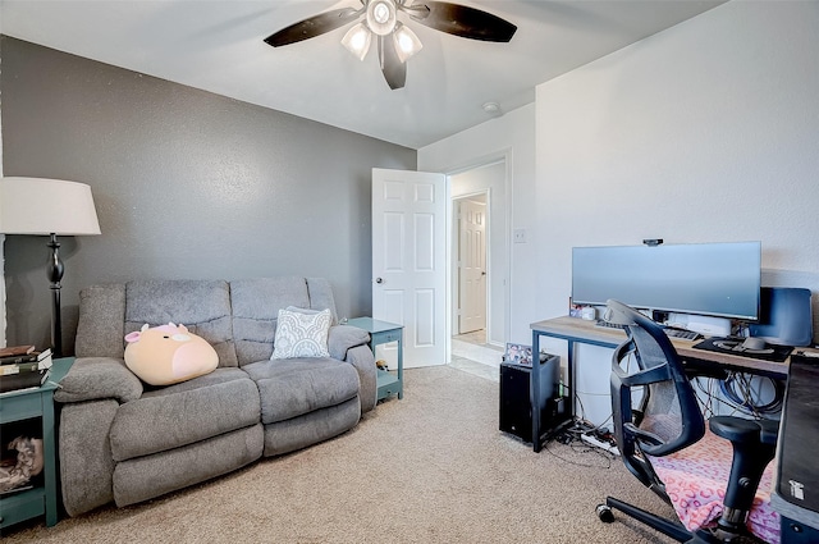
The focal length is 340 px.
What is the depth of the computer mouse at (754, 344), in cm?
147.8
